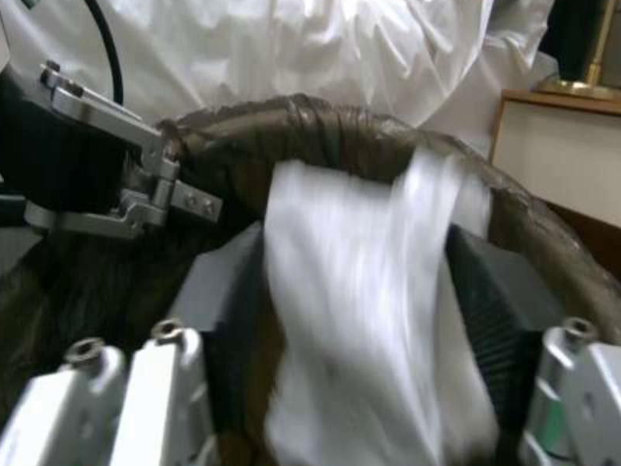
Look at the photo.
How much farther away does point <467, 36> sit than point <186, 83>?

153 mm.

What depth does the camera see point <505, 162> at?

About 914 mm from the camera.

Tell me the distance from the camera to point <321, 44>.

Approximately 648 mm.

Could you estimate how far point <221, 54> is from the camera?

Depth: 580 mm.

distance from camera to point <175, 23>?

553 mm.

I'm checking: point <61, 8> further than 810 mm from the camera?

no

